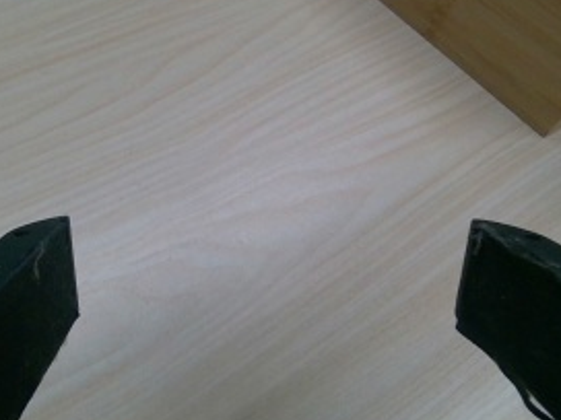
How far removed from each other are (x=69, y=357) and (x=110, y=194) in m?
0.076

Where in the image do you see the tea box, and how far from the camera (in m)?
(533,40), 0.234 m

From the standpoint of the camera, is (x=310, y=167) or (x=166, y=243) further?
(x=310, y=167)

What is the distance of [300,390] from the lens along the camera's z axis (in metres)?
0.168

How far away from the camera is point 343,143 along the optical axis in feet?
0.766

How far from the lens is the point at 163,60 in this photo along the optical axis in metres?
0.255

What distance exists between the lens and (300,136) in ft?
0.765

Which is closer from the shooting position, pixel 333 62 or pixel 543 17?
pixel 543 17

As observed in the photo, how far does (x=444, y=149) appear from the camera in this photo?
0.780ft

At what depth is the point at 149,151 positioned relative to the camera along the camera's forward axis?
0.219 meters

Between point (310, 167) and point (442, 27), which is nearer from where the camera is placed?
point (310, 167)

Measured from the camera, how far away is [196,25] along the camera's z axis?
27.5 centimetres

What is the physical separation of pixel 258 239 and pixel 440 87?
14.2 centimetres

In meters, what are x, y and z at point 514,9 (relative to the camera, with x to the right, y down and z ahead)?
(0.114, -0.099, 0.235)

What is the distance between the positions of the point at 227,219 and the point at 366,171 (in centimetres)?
7.2

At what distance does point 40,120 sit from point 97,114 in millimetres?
30

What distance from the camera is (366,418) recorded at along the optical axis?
0.165 meters

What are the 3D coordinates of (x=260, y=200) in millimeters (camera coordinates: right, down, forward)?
(-10, -4, 210)
